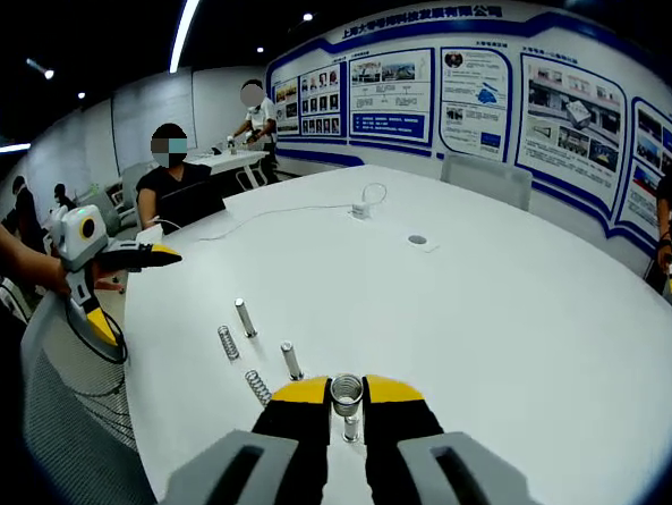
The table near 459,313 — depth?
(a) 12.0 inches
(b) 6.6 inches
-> (a) 12.0 inches
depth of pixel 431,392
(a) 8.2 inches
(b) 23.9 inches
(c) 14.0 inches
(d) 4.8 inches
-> (a) 8.2 inches
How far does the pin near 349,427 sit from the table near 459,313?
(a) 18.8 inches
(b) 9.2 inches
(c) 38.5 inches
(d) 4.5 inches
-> (b) 9.2 inches
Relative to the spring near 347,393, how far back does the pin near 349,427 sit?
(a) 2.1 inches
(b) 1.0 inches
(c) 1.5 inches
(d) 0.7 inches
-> (c) 1.5 inches
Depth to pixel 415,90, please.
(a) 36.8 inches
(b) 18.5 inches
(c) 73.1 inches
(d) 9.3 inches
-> (c) 73.1 inches
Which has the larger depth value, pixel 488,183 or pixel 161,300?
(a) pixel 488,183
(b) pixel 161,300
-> (a) pixel 488,183
